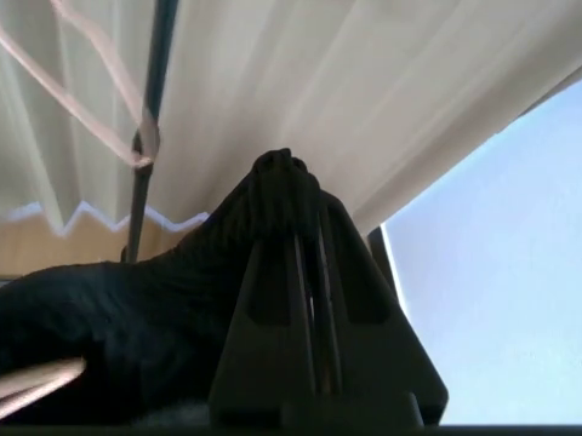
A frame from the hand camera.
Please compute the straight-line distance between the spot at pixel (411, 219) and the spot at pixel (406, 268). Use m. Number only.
0.17
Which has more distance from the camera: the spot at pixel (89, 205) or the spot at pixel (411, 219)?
spot at pixel (411, 219)
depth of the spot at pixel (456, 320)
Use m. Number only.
1.22
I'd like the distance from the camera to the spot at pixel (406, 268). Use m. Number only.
1.42
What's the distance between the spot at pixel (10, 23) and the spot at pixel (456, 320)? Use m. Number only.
1.28
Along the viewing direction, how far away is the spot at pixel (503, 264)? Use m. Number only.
1.09
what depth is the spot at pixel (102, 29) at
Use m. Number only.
0.65
